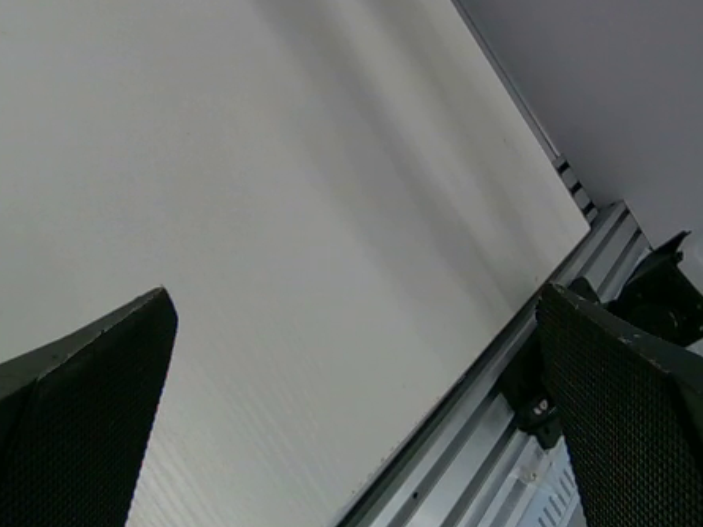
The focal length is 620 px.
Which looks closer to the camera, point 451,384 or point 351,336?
point 351,336

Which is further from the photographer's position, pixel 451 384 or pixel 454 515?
pixel 451 384

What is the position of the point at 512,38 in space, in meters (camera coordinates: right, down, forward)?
(0.206, -0.288, 0.768)

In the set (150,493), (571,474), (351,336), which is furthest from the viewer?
(571,474)

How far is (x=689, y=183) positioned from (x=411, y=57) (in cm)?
38.2

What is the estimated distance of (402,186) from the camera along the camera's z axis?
511 millimetres

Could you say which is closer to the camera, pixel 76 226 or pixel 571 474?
pixel 76 226

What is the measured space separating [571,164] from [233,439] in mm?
612

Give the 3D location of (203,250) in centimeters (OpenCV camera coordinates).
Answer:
(-8.8, -0.8, 37.0)

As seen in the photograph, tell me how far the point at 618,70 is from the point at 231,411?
2.005 feet

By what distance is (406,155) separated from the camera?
52.9 cm

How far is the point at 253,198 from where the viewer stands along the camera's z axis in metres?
0.407

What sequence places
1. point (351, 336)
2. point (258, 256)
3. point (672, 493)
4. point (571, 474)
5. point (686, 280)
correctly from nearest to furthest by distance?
point (672, 493) < point (258, 256) < point (351, 336) < point (686, 280) < point (571, 474)

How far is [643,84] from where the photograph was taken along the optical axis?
0.700 metres

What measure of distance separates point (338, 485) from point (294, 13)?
0.364 meters

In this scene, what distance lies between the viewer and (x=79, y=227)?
327 mm

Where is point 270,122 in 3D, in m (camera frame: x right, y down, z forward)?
(-0.058, -0.102, 0.441)

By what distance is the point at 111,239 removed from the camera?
0.336 metres

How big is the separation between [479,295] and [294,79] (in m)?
0.235

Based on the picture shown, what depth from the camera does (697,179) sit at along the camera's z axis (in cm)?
71.0

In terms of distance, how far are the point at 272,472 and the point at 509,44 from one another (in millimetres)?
632

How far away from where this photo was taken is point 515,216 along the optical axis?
60.8cm

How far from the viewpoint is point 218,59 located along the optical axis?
42.9 cm
